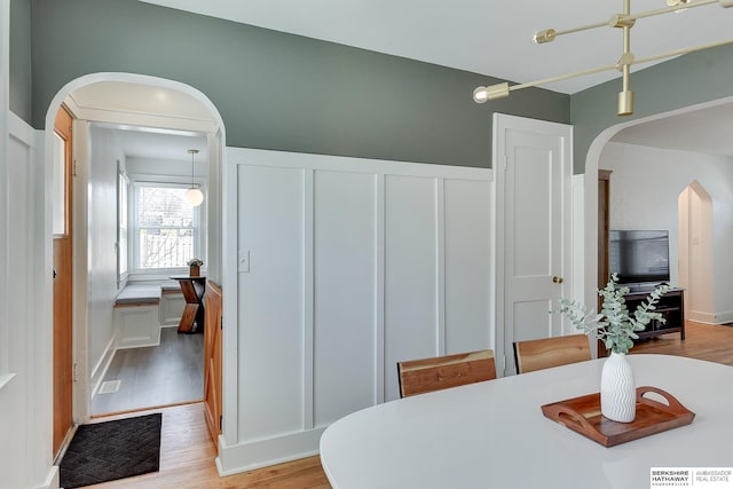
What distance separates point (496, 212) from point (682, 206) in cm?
547

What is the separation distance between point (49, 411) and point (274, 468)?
114 centimetres

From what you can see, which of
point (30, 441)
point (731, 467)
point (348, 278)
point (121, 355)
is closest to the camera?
point (731, 467)

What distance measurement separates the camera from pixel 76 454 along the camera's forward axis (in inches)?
93.5

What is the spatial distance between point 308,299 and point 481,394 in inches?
48.3

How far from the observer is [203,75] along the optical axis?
2.15m

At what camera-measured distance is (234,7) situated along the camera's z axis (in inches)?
81.4

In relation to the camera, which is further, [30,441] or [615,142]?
[615,142]

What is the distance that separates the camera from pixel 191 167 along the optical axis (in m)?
6.50

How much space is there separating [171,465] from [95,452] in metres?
0.52

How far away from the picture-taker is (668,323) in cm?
511

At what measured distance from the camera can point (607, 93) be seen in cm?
304

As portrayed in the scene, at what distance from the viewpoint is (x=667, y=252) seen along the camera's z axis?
17.5 ft

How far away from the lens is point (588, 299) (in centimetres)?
321

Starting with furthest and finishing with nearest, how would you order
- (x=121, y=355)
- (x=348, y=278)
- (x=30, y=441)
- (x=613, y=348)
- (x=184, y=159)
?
(x=184, y=159), (x=121, y=355), (x=348, y=278), (x=30, y=441), (x=613, y=348)

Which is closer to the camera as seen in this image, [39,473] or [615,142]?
[39,473]

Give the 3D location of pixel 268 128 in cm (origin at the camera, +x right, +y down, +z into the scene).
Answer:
(-56, -66, 229)

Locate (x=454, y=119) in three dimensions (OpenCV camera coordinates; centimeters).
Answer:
(62, -89, 285)

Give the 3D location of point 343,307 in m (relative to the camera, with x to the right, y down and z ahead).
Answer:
(-0.15, 0.39, 2.48)

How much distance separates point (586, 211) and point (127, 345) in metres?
5.01

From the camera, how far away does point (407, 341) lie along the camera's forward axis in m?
2.67

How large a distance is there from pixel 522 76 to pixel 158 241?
5.75m
